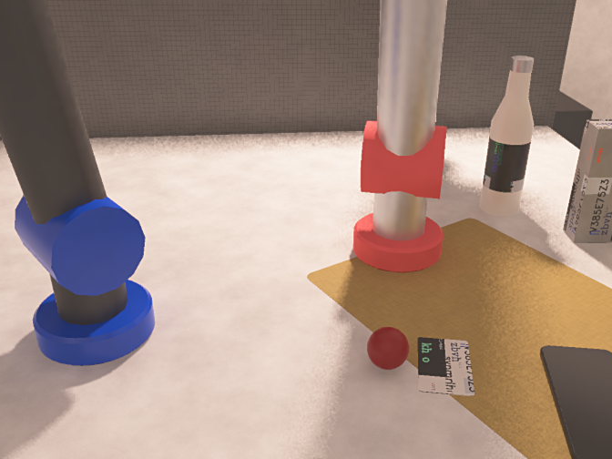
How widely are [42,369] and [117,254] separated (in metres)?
0.14

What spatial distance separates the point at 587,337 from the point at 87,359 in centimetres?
53.0

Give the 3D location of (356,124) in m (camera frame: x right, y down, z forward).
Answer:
(0.104, -0.215, 1.285)

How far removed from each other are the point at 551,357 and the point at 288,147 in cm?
70.0

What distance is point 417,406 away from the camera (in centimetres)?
59.1

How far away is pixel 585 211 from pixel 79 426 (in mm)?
675

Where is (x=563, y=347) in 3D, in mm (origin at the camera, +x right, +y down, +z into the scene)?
(271, 124, 653)

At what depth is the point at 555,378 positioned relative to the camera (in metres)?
0.61

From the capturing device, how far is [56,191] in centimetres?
57.6

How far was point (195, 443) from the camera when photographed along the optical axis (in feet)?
1.82

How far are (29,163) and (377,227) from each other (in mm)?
424

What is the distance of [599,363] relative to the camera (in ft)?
2.07

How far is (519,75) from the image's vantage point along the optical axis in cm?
86.0

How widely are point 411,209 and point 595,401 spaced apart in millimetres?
308

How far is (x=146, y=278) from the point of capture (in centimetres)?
79.4

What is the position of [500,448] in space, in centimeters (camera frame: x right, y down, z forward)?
(17.0, 19.1, 54.4)

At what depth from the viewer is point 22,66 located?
0.52m

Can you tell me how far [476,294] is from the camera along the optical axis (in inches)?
29.80
